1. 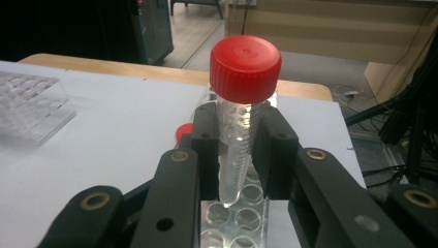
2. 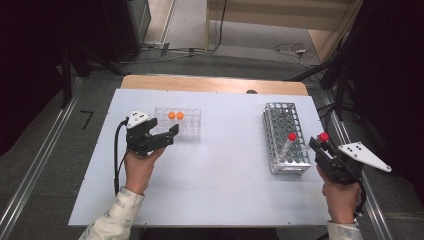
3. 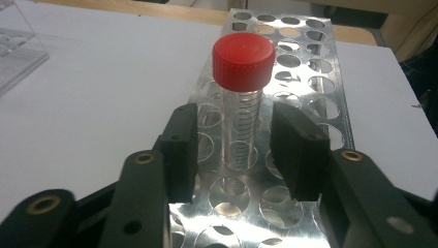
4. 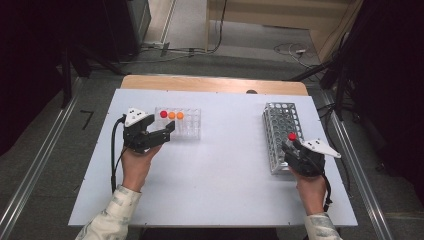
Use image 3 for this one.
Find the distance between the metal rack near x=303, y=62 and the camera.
About 17.5 centimetres from the camera.
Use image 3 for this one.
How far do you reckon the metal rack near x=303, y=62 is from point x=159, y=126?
My estimate is 14.5 centimetres.
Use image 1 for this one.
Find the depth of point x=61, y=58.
Close to 62.0 centimetres.
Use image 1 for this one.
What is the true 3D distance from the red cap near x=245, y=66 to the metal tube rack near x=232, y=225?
They're about 14.7 centimetres apart.
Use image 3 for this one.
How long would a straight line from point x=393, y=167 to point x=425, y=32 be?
I get 153.9 centimetres.
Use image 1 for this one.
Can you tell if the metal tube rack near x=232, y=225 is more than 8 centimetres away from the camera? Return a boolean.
true
